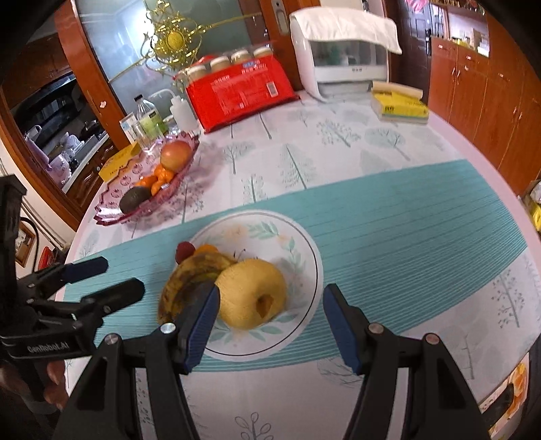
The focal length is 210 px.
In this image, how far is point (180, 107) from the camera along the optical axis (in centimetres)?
50.7

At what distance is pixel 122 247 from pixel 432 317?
0.51 metres

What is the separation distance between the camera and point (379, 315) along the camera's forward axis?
0.18 m

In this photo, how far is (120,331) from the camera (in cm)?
23.0

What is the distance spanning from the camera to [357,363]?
0.199 ft

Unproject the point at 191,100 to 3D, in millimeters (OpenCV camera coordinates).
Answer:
(-215, -360, 444)

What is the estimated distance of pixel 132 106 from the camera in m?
0.55

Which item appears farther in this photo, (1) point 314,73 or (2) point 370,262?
(1) point 314,73

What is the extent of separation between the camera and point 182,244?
0.26m

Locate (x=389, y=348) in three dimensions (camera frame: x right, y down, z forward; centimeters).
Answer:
(4.5, 4.4, 6.0)

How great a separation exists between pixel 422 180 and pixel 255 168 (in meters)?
0.30

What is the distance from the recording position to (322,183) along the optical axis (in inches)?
12.11

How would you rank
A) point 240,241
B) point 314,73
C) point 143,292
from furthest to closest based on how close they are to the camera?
point 314,73
point 240,241
point 143,292

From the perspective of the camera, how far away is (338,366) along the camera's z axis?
0.17m

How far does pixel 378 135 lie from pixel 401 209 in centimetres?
20.6

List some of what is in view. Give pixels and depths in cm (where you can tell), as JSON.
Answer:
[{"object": "yellow pear", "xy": [252, 291], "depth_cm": 17.1}, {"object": "spotted banana", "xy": [189, 274], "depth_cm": 21.6}, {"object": "pink glass bowl", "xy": [112, 213]}, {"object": "small red fruit", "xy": [185, 251]}, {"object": "white floral plate", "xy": [298, 244], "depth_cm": 25.7}, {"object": "small orange", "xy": [205, 249]}]

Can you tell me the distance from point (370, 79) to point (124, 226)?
2.379 feet

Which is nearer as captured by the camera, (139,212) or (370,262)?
(370,262)
